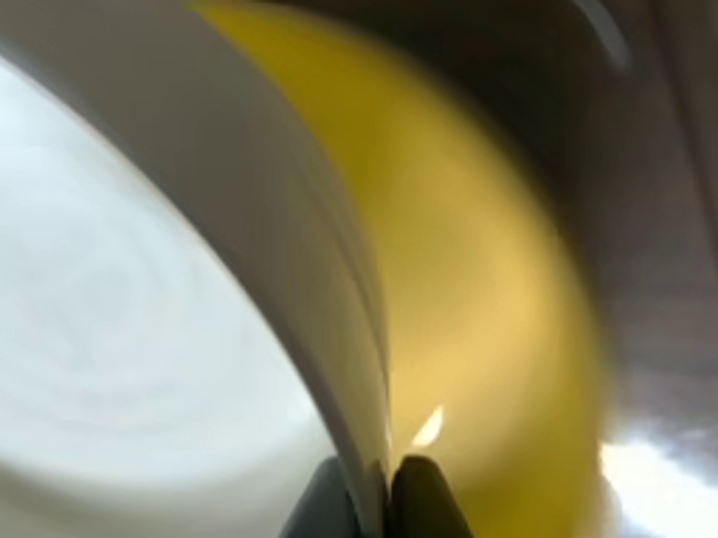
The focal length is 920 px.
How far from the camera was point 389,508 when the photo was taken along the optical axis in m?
0.089

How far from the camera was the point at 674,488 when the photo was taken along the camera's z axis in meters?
0.176

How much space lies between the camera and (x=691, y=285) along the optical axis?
0.542ft

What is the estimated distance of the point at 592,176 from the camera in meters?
0.166

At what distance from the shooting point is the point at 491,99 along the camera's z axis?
0.554ft

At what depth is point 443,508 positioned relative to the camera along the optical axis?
0.085 m

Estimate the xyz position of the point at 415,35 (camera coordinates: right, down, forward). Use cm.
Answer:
(1.1, -4.4, 17.1)

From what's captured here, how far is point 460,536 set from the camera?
3.13 inches

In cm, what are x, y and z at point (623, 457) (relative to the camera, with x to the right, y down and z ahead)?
(5.1, 3.6, 17.7)

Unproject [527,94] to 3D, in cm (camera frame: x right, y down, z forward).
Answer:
(3.1, -3.2, 16.6)

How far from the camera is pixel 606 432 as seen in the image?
0.583 feet

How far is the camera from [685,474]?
0.571ft
